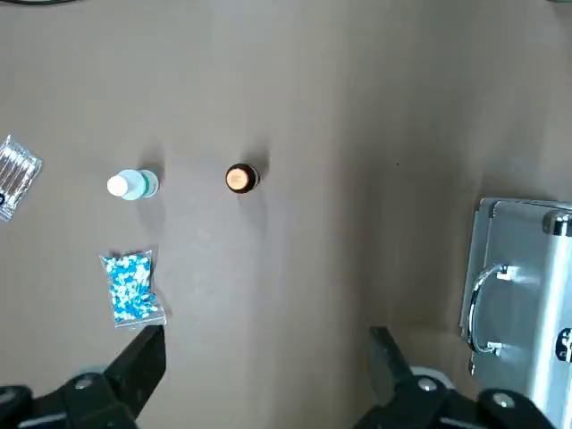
<question>What's the camera's distance to the point at 382,49, in centimetres? Number only.</question>
<answer>55.1</answer>
<question>Please give distance of the point at 72,414 from the point at 177,315. (Unit: centimetres) Number only.</question>
<answer>56.6</answer>
<question>How far apart are the point at 353,404 and the point at 382,49 in real space, point to point, in centimetres? Number only.</question>
<answer>61.6</answer>
<question>Could you estimate how far the point at 177,315 is from the camera, in centimetres? Number only.</question>
<answer>61.2</answer>
